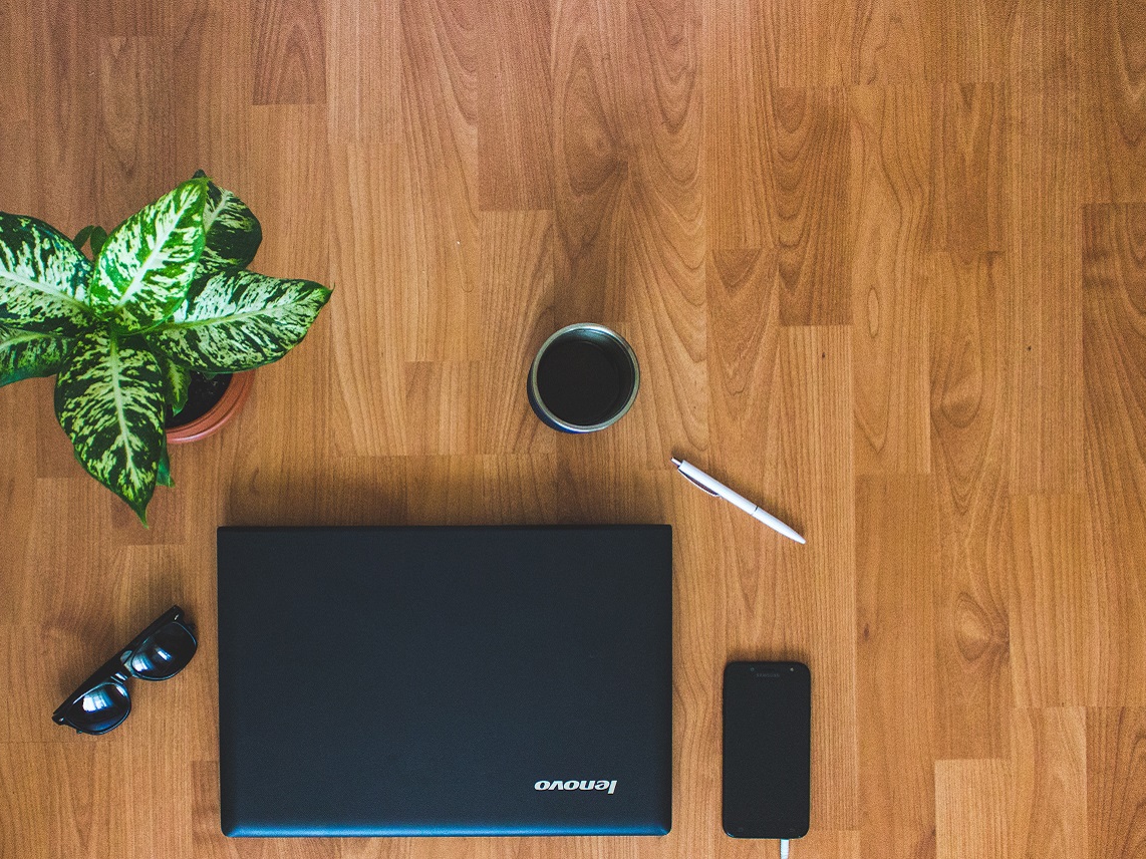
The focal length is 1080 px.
The black sunglasses at (122,665) and the black laptop at (447,678) sit about 10.7 inches from each other.
The camera's distance to the black smartphone at (767,750) comes out to 36.4 inches.
Seen from the camera, the black laptop at (447,678) lies at a depth of 35.6 inches.
As far as I can tell, the dieffenbachia plant at (121,316) is 27.1 inches from the camera.
Measured from the camera, the spot at (498,8) is 37.0 inches away.
The real-world distance between the spot at (669,162) and the black smartphone at (767,750) is approximately 20.3 inches.
The Euclidean distance from the dieffenbachia plant at (121,316) to the metal tin cup at (583,378) measures 15.2 inches.
